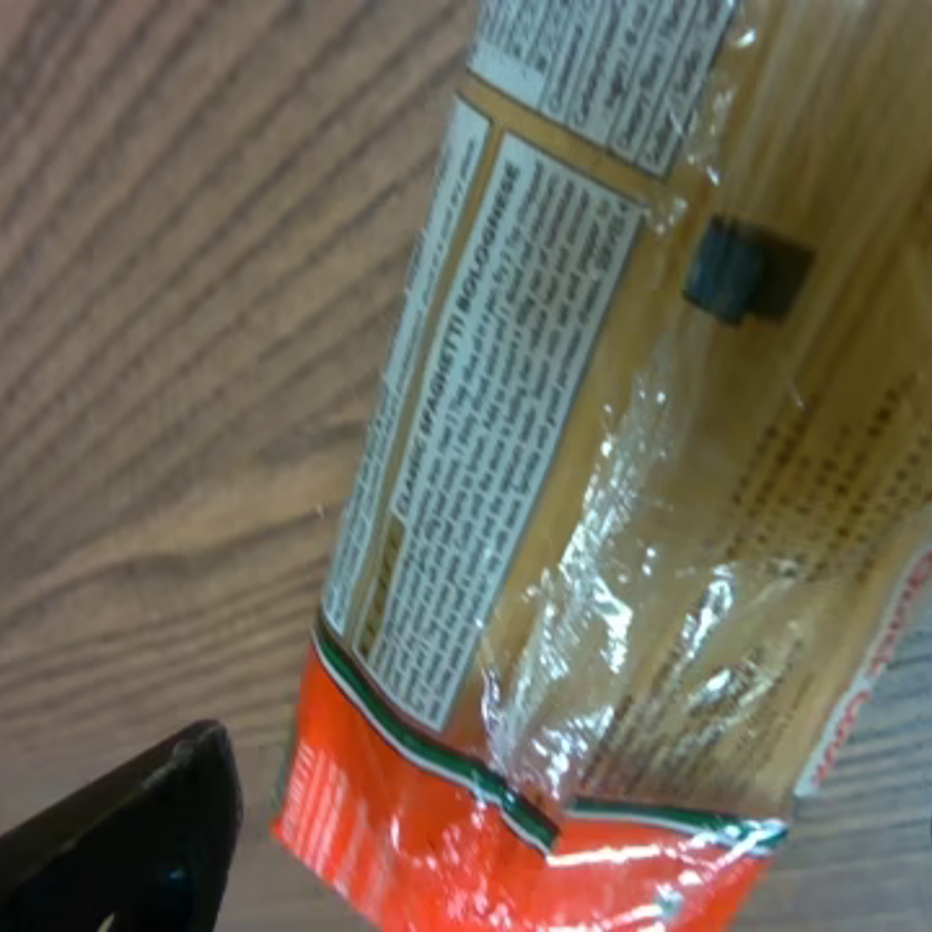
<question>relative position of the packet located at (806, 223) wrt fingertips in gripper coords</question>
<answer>right: 20 mm, then up: 59 mm, then forward: 5 mm</answer>
